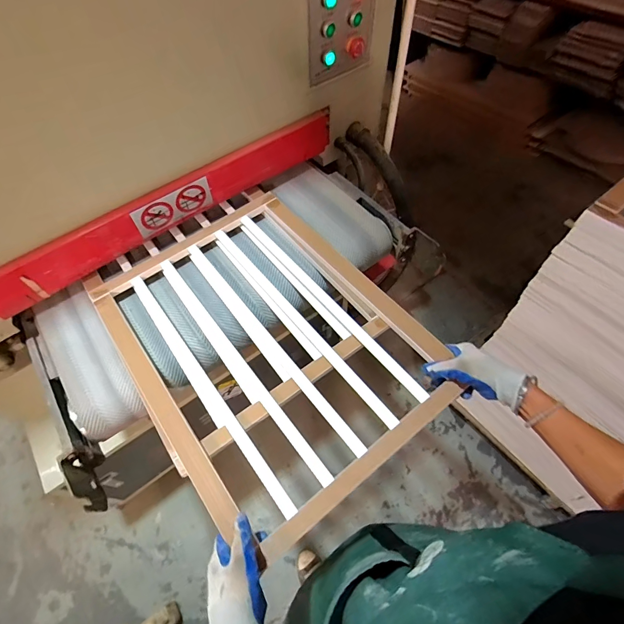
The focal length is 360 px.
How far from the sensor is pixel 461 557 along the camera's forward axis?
0.31 meters

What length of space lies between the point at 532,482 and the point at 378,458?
44.72 inches

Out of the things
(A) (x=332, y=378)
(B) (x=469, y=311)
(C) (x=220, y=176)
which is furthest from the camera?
(B) (x=469, y=311)

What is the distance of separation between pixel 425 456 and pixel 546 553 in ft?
4.23

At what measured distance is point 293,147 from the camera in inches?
36.06

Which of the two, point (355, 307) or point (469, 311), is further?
point (469, 311)

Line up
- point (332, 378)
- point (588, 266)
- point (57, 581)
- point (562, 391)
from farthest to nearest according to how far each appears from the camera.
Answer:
1. point (57, 581)
2. point (562, 391)
3. point (588, 266)
4. point (332, 378)

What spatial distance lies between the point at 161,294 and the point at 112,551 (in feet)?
3.77

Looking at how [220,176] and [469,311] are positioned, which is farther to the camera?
[469,311]

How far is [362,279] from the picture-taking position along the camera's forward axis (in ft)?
2.36

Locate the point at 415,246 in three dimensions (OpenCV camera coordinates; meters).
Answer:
(0.248, -0.160, 0.887)

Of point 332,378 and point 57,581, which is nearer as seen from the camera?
point 332,378

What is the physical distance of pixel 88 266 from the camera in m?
0.76

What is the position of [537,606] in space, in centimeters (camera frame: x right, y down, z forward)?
(13.8, 18.1, 22.8)

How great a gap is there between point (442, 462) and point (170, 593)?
109.8cm

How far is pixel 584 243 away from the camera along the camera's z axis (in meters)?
0.69

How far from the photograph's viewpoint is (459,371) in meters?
0.58

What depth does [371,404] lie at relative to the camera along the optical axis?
60.3 cm

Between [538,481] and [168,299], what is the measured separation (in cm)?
137.6

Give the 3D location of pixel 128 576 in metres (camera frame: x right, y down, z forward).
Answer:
(-0.667, 0.961, 1.260)

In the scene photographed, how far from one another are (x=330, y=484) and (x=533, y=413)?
0.30 meters

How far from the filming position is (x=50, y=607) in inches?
47.76

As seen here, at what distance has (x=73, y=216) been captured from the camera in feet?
2.28
